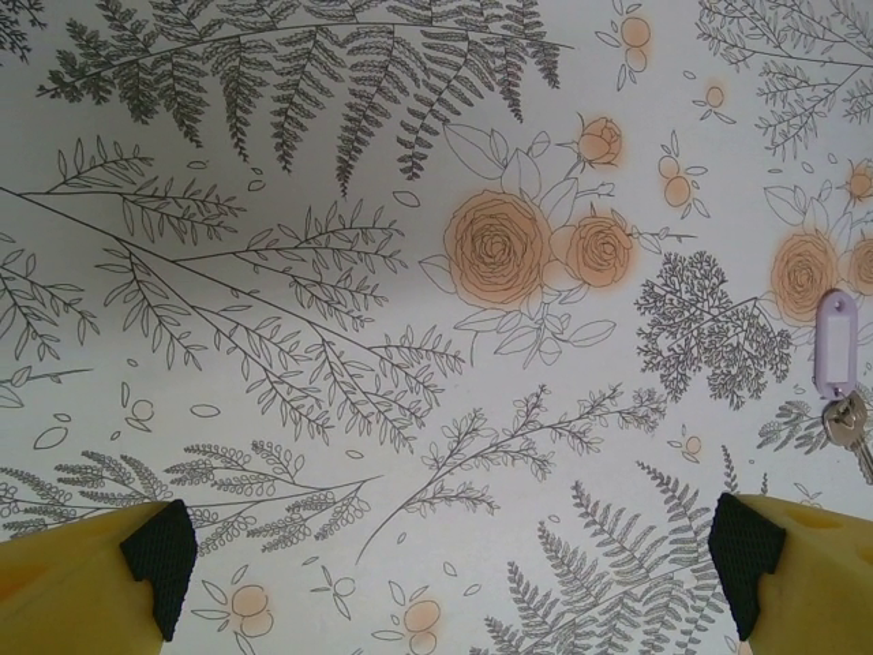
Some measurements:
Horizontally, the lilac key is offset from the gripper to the right.
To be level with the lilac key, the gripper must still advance 0.137 m.
